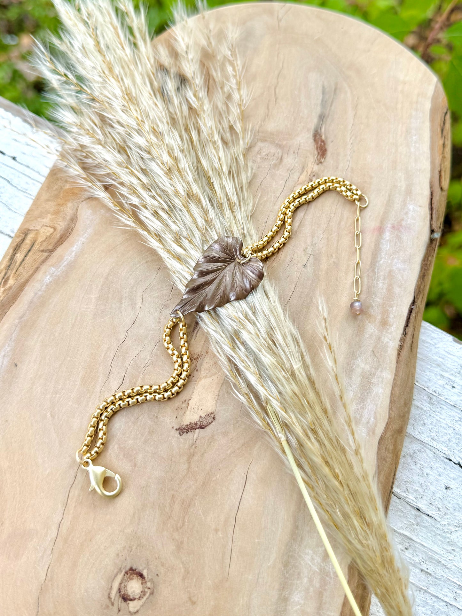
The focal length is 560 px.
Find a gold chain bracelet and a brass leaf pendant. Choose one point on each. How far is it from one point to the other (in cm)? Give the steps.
Gold chain bracelet: pixel (211, 300), depth ~ 18.4 cm
Brass leaf pendant: pixel (220, 277), depth ~ 18.6 cm
Gap in the image plane ~ 0.8 cm
Depth gap = 18.6 - 18.4 = 0.2 cm
Total distance = sqrt(gap in the image plane**2 + depth gap**2) = sqrt(0.8**2 + 0.2**2) = 0.8 cm
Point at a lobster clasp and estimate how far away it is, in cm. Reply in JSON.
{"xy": [100, 477], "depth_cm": 17.2}
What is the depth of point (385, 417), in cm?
18.1
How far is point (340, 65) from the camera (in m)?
0.222
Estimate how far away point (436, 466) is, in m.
0.196
